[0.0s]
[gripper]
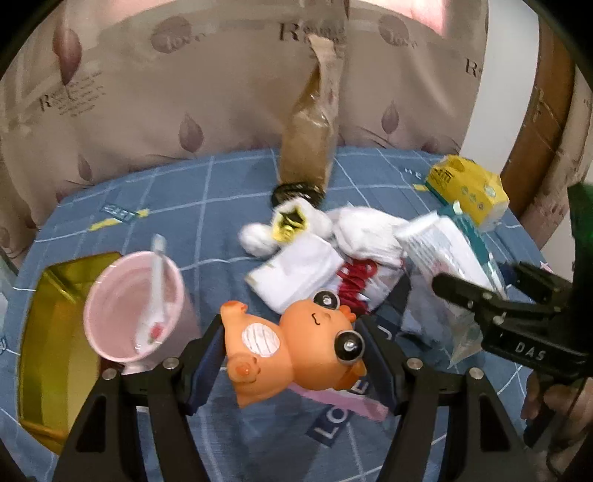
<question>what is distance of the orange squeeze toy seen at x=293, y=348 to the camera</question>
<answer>0.10 meters</answer>
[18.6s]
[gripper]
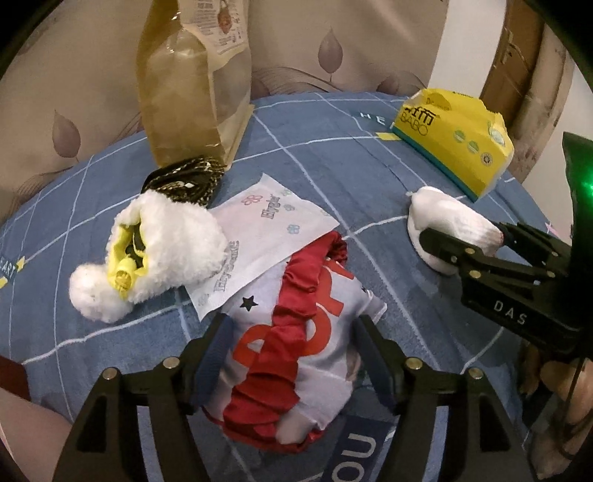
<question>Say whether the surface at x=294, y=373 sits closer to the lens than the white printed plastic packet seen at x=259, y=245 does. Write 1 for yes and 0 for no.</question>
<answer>1</answer>
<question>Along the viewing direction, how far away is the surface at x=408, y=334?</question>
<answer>0.12 meters</answer>
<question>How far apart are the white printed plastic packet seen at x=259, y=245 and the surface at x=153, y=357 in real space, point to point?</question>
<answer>0.09 meters</answer>
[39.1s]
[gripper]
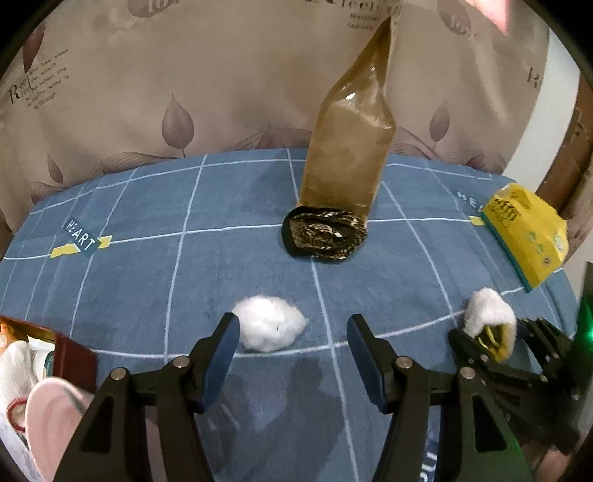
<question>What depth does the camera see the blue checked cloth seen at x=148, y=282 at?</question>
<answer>0.18 meters</answer>
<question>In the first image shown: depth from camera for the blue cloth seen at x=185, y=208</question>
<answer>0.32 meters</answer>
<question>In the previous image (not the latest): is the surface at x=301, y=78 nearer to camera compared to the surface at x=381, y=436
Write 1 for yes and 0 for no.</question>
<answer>0</answer>
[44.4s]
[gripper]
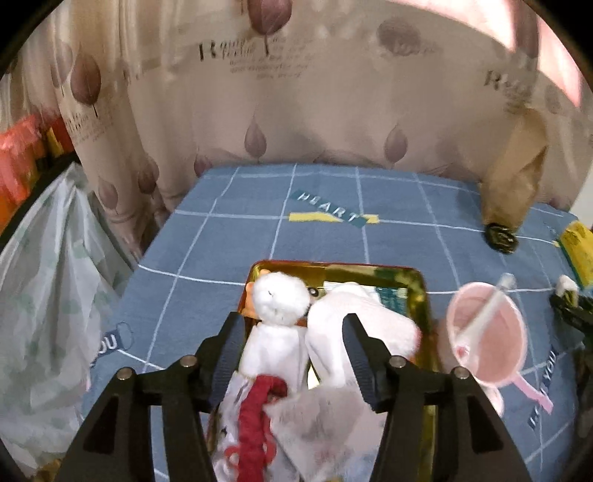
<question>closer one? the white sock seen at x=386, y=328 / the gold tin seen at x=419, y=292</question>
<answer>the white sock</answer>
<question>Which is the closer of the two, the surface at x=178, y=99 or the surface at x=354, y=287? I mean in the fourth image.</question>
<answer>the surface at x=354, y=287</answer>
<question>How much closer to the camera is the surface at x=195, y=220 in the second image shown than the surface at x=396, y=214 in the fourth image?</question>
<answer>0.22 meters</answer>
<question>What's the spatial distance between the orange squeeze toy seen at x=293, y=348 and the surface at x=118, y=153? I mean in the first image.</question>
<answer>0.52 meters</answer>
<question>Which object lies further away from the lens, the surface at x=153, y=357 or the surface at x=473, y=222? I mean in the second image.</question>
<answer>the surface at x=473, y=222</answer>
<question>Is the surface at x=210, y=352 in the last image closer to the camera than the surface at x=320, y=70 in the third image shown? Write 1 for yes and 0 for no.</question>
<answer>1</answer>
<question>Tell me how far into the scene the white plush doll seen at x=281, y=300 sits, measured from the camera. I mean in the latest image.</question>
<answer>0.17 meters</answer>
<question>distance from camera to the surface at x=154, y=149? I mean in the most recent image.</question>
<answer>0.38 meters</answer>
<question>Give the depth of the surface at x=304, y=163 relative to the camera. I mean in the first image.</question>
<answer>0.32 meters</answer>
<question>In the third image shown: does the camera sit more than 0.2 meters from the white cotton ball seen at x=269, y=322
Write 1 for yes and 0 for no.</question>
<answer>0</answer>
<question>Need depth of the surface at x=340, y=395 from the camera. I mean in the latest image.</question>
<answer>0.13 meters</answer>
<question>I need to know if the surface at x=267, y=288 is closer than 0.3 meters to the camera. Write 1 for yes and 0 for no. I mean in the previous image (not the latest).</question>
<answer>1</answer>
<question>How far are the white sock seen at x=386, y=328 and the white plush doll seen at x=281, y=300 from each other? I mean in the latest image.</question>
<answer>0.08 meters</answer>
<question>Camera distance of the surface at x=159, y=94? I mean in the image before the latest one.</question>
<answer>0.22 meters</answer>
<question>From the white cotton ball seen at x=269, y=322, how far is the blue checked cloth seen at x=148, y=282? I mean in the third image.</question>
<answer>0.13 meters</answer>
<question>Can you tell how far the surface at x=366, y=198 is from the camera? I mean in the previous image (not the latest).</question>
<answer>0.20 meters</answer>
